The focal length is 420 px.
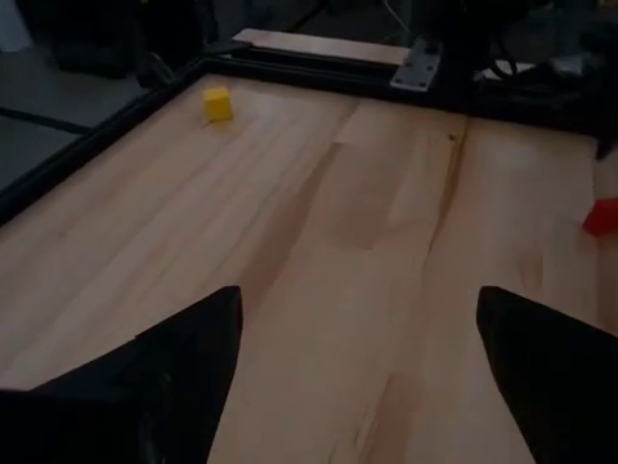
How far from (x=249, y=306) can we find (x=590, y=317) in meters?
0.262

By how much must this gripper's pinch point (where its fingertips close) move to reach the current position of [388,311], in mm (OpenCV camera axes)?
(47, 41, 210)

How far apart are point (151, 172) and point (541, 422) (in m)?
0.455

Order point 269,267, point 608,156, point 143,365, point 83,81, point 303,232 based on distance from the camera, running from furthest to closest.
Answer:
point 83,81
point 608,156
point 303,232
point 269,267
point 143,365

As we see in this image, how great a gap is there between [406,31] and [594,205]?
291.2 cm

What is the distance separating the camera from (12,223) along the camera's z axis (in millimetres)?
414

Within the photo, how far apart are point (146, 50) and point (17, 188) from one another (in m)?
2.306

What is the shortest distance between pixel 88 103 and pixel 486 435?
2.699 meters

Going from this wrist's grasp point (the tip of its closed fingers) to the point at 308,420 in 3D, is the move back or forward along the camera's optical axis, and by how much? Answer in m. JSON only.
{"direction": "forward", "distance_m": 0.154}

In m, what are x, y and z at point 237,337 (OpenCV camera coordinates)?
(-0.018, 0.026, 0.104)

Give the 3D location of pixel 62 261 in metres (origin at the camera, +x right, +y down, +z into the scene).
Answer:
(-0.217, 0.026, 0.375)

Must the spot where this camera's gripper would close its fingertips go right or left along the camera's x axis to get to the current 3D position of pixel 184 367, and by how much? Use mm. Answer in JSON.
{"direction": "left", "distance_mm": 37}

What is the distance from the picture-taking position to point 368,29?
3.011 metres

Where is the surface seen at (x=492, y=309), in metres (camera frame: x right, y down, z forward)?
(0.044, 0.019, 0.098)

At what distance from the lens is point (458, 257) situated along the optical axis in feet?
1.163

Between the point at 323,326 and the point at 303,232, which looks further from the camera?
the point at 303,232

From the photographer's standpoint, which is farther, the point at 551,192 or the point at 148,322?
the point at 551,192

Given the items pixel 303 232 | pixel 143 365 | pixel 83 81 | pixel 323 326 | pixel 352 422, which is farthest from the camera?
pixel 83 81

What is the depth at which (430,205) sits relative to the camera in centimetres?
40.5

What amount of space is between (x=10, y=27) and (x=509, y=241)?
11.975ft

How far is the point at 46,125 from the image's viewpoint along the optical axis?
226.7cm

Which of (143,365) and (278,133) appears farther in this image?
(278,133)

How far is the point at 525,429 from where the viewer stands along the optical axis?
8.5 cm

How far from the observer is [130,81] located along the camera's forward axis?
259.9cm

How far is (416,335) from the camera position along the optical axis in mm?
303

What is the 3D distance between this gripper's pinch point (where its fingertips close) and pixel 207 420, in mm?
46

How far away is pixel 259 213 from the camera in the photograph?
406mm
